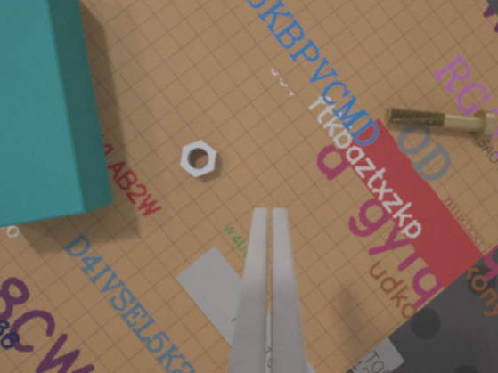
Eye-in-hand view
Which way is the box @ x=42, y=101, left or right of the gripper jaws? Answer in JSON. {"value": "left"}
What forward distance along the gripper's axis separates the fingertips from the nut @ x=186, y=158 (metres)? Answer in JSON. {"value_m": 0.100}
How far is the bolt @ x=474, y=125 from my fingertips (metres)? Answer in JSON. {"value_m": 0.157}
